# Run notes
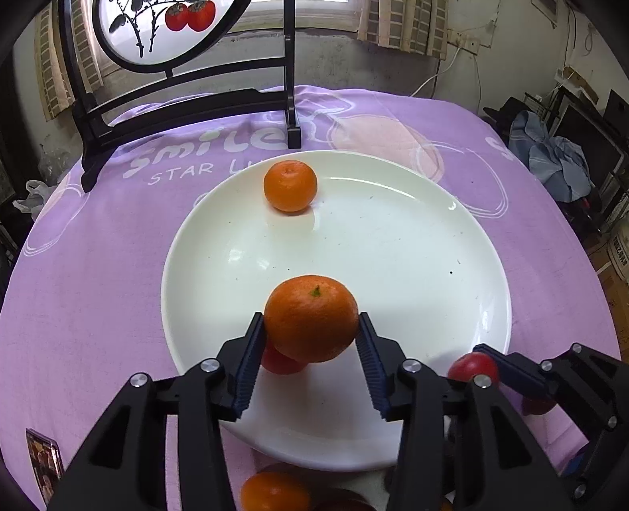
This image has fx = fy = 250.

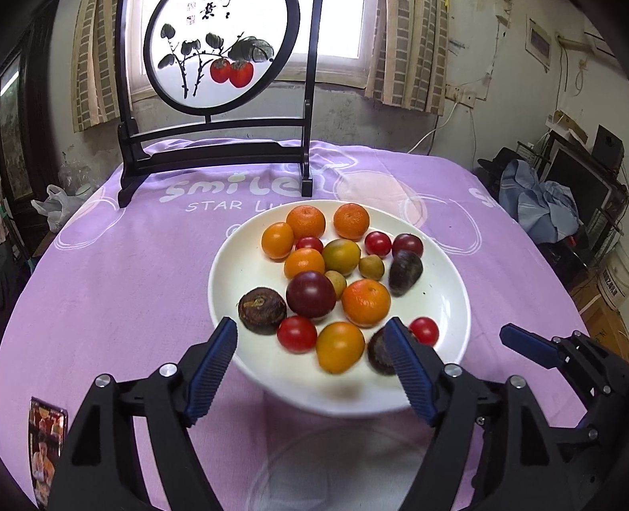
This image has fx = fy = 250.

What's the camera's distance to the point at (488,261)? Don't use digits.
thirty centimetres

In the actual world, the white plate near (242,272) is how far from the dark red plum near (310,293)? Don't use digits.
nine centimetres

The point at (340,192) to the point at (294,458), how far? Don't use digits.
thirty-seven centimetres

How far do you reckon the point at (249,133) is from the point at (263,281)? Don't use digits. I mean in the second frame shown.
ninety-two centimetres

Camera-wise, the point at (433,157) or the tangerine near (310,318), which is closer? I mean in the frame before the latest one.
the tangerine near (310,318)

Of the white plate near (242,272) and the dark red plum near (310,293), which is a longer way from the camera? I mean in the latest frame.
the white plate

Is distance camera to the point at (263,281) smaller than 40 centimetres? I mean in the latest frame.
yes

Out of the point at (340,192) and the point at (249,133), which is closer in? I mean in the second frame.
the point at (340,192)

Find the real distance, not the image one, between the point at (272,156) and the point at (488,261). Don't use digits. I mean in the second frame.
thirty-nine centimetres

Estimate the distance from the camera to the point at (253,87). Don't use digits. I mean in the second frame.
twenty-nine centimetres

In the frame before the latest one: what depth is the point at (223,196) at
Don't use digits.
nineteen centimetres

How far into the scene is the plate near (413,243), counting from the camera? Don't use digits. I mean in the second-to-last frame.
twenty centimetres

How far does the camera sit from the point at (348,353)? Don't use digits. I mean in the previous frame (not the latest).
fifteen centimetres

